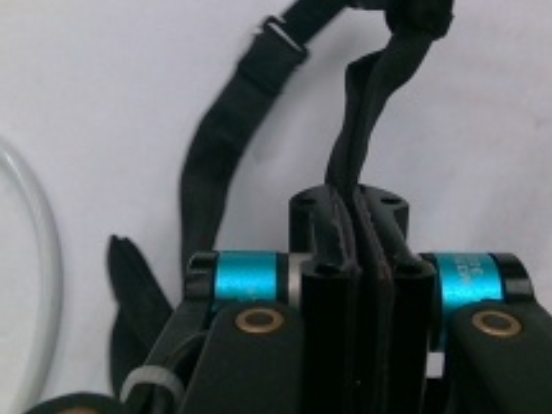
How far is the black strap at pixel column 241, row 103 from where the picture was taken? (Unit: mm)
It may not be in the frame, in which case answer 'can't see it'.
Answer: I'd say 165 mm.
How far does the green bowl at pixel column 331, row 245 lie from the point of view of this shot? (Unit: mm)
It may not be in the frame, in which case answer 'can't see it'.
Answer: can't see it
